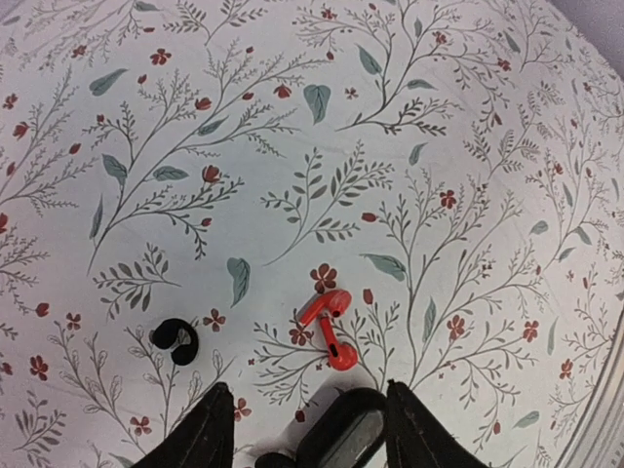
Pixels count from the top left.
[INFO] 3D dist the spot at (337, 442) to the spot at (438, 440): 11.5 centimeters
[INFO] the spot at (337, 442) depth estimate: 15.3 centimeters
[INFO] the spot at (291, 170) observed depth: 20.6 centimeters
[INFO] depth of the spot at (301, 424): 17.3 centimeters
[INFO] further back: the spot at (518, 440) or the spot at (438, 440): the spot at (518, 440)
